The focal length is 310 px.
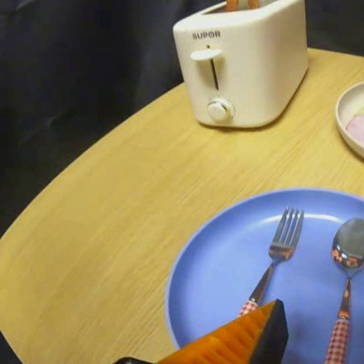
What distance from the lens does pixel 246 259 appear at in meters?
0.25

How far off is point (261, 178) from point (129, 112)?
2.435 feet

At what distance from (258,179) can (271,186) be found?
0.78 inches

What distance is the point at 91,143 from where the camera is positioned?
0.95 m

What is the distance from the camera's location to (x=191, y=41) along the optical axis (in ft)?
1.07

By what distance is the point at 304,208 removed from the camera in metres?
0.26

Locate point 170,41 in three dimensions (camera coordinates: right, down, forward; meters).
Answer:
(-0.083, -0.459, 0.846)

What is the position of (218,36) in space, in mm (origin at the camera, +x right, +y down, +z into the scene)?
(23, -179, 307)

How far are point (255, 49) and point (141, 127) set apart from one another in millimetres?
254

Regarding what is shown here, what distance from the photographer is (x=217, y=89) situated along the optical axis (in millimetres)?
362

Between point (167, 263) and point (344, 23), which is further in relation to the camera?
point (344, 23)

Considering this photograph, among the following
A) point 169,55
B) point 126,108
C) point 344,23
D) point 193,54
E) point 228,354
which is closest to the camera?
point 228,354

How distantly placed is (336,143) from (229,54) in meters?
0.18

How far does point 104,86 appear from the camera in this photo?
87.3cm

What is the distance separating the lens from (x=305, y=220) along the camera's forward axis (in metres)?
0.26

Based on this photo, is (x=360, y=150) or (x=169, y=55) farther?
(x=169, y=55)

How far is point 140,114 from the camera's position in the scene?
1.785 feet
